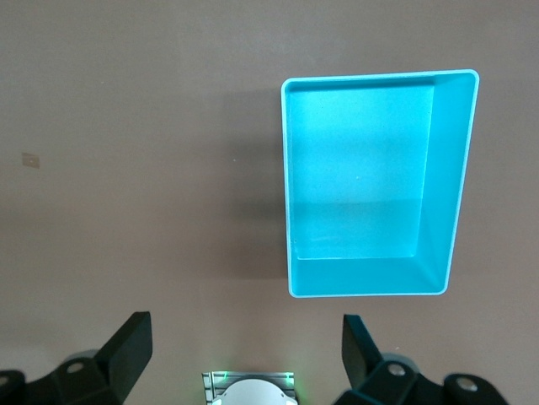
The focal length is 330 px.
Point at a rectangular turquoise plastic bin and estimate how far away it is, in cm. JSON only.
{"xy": [376, 143], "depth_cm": 51.9}
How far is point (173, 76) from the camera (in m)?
0.498
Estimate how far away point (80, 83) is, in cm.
50.8
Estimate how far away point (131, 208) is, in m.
0.577
